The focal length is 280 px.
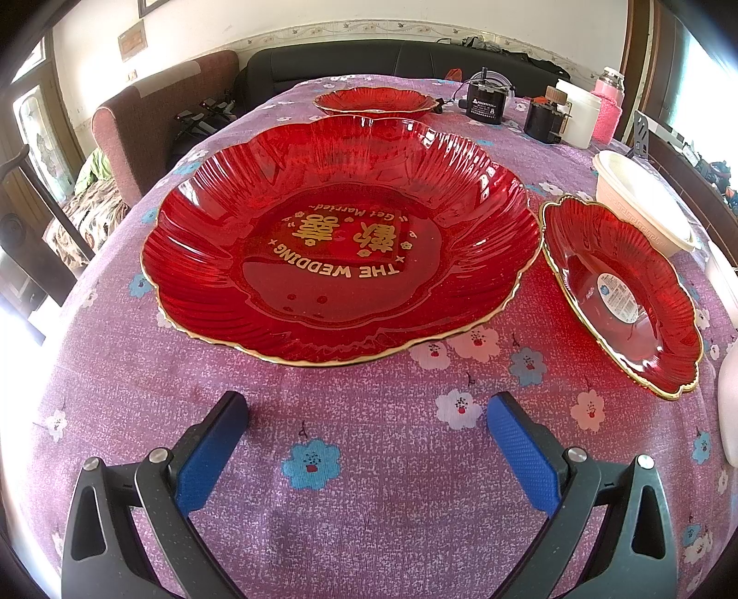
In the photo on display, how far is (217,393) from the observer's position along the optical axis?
113 millimetres

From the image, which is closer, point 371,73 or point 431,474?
point 431,474

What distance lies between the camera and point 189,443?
6.8 centimetres

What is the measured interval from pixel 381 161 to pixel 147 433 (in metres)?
0.221

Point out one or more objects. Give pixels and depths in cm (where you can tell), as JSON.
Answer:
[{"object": "large red plate", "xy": [341, 239], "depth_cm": 16.4}, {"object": "purple flowered cloth", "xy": [369, 484], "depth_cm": 9.4}, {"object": "cream bowl", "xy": [641, 202]}, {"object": "smaller red plate", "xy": [619, 296]}]

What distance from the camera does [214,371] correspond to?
119 millimetres

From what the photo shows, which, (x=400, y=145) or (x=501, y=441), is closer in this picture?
(x=501, y=441)

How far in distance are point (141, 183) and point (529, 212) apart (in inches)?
53.63

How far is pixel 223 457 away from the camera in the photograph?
0.082m

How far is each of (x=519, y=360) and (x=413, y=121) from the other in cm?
17.1

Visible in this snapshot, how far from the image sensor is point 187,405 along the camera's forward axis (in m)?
0.108

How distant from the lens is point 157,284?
9.4 cm

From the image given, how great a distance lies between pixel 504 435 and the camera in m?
0.090

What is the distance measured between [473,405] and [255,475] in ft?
0.316

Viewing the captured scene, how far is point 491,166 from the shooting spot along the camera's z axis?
0.492ft

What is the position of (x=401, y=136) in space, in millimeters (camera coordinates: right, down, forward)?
(24, -125, 174)

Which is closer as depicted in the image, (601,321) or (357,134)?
(601,321)

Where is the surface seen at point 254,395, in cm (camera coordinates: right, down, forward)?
(-5.0, 3.7, 11.3)
